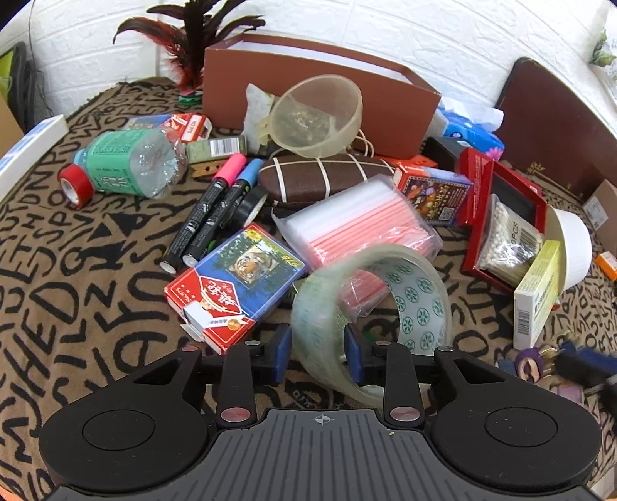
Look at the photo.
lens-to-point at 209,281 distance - 181 millimeters.
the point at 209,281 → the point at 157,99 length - 363 millimeters.
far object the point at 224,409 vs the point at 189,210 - The point at 189,210.
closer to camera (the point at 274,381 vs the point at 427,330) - The point at 274,381.
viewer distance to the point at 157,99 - 345 millimeters.
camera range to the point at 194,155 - 252 millimeters.
